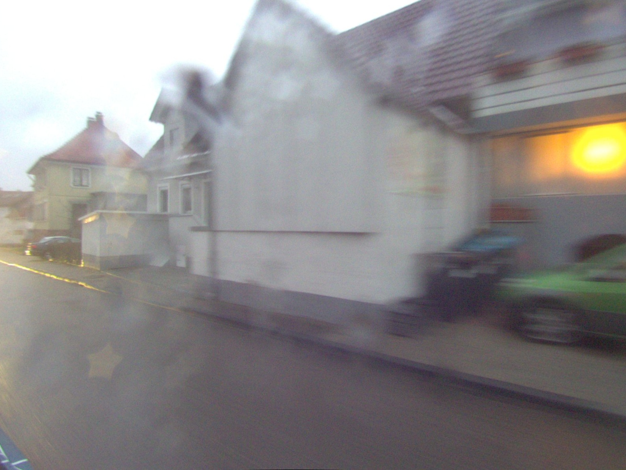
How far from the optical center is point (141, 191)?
36402 mm

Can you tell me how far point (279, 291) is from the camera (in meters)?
7.12

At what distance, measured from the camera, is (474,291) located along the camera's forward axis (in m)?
6.37

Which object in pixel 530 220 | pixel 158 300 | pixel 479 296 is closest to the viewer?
pixel 479 296

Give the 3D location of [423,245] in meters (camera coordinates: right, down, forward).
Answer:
(1.83, 0.17, 6.58)

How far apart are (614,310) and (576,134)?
4476 mm

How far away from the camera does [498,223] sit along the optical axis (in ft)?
26.5

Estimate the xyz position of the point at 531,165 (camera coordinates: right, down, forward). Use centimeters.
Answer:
(450, -140, 825)

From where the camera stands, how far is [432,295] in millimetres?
6815

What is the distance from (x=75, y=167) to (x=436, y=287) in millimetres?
34607

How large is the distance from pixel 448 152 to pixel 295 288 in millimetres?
3746

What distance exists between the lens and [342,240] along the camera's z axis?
6.12 metres

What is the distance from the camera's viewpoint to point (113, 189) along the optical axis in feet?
114

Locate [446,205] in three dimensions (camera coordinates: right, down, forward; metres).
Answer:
(2.43, -0.52, 7.23)

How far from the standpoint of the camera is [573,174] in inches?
307

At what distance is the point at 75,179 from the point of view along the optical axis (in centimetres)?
3257

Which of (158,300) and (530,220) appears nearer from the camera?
(530,220)

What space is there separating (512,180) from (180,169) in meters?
14.0

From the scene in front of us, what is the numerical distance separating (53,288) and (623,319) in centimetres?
1474

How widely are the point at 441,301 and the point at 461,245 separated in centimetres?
144

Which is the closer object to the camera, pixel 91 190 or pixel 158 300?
pixel 158 300

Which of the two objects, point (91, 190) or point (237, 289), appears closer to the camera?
point (237, 289)

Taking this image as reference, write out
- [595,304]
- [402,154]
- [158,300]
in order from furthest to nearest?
[158,300]
[402,154]
[595,304]
